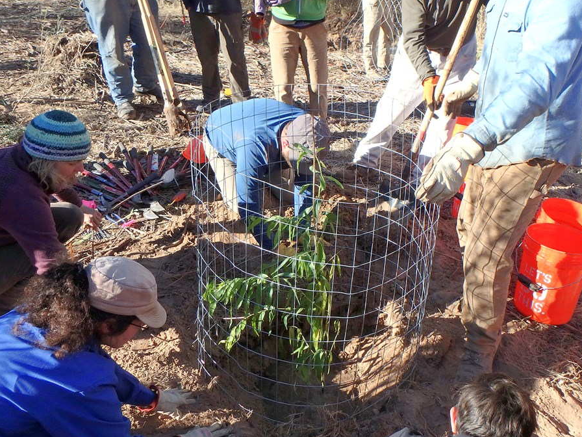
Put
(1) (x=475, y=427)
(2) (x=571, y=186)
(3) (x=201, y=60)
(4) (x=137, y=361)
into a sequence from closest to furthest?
(1) (x=475, y=427) → (4) (x=137, y=361) → (2) (x=571, y=186) → (3) (x=201, y=60)

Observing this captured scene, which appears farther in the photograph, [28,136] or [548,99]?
[28,136]

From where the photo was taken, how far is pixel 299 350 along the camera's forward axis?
261cm

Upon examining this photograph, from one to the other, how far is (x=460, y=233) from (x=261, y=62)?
4.70 meters

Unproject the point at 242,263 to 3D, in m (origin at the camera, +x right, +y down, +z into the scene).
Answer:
(-0.31, 0.29, 3.47)

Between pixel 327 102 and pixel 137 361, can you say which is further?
pixel 327 102

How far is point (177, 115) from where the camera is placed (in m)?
4.91

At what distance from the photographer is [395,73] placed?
4154 millimetres

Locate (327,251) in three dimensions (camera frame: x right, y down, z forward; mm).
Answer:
(248, 222, 3468)

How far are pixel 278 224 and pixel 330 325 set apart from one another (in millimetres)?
807

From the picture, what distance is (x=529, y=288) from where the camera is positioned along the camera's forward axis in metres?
2.84

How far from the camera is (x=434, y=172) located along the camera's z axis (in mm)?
2052

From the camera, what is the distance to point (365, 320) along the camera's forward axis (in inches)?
129

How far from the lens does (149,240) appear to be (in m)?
3.68

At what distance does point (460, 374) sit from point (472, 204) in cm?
90

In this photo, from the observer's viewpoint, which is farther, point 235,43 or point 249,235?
point 235,43

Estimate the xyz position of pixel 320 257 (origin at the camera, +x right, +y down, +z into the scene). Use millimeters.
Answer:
(152, 194, 2582)

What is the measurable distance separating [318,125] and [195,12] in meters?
2.59

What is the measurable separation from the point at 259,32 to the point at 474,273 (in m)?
3.50

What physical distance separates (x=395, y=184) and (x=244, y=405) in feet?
7.15

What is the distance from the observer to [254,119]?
3304mm

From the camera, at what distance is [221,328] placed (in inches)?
118

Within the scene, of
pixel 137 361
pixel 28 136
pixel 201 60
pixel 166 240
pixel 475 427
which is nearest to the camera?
pixel 475 427
